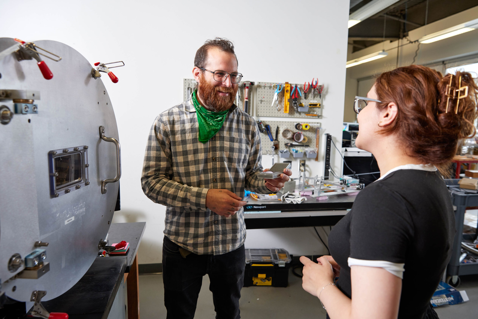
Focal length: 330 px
**Question:** how long is the man's eyeglasses at (224, 75) actually, not in the image
(in m)
**Answer:** 0.17m.

**Question:** Which is closest to the camera between the gold hair clip at (459, 91) and the cardboard box at (448, 295)?
**Answer:** The gold hair clip.

**Question:** Give the 3D distance separating the cardboard box at (448, 295) and the gold hair clip at (459, 91). (in m)
**Answer:** 1.76m.

